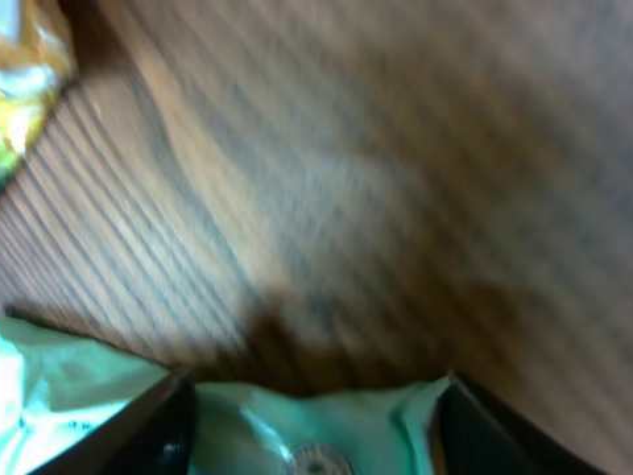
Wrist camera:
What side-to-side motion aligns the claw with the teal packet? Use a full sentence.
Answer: Taken left-right from the claw, the teal packet is located 2.1 cm left.
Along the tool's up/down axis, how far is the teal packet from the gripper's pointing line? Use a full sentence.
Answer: To bring the jaws onto the teal packet vertically in the wrist view, the gripper should travel 0.3 cm down.
